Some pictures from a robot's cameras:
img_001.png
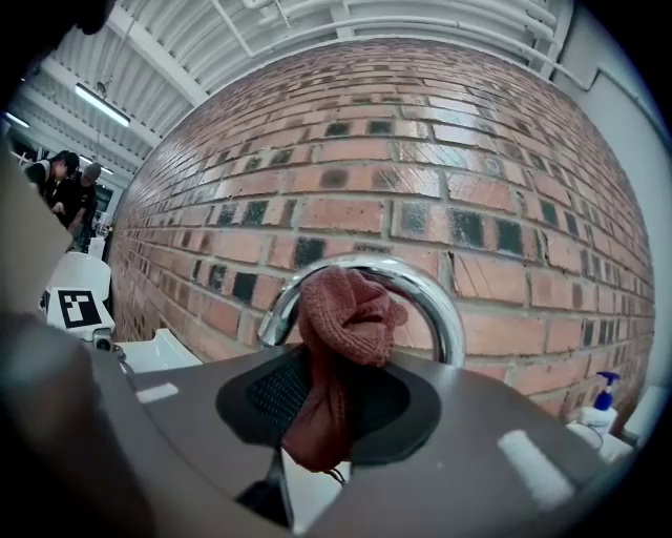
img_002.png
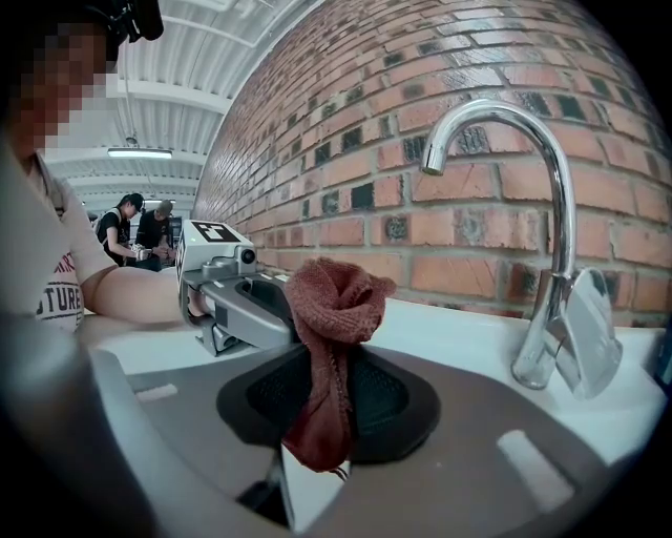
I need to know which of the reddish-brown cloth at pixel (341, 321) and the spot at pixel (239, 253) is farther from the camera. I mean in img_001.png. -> the spot at pixel (239, 253)
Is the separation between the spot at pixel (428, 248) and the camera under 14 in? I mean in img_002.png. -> yes
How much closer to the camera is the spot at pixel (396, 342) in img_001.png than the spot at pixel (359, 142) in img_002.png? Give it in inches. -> 3.5 in
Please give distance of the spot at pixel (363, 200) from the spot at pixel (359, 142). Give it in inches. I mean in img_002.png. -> around 4.6 in
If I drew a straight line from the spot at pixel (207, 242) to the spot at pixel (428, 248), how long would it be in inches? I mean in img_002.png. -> around 10.7 in
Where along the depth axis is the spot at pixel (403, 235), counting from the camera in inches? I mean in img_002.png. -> around 8.8 in
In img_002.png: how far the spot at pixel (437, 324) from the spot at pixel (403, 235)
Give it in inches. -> around 5.2 in
